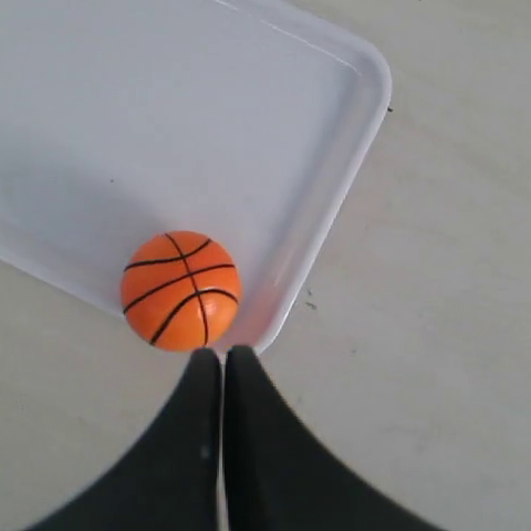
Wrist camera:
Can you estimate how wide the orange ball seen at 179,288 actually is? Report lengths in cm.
5.7 centimetres.
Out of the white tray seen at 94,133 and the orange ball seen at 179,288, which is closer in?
The orange ball.
